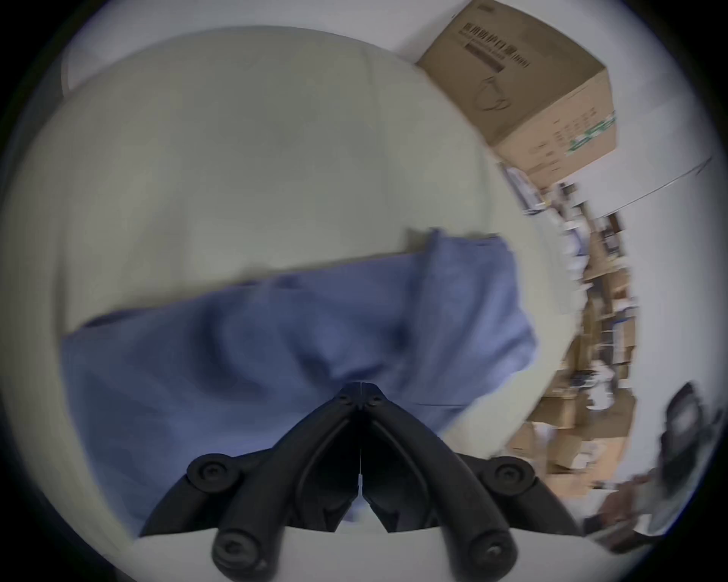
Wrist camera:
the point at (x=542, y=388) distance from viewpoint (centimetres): 30.1
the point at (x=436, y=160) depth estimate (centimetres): 26.4
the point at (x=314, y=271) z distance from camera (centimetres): 14.1
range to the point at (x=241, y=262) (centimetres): 12.4
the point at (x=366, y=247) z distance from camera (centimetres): 17.0
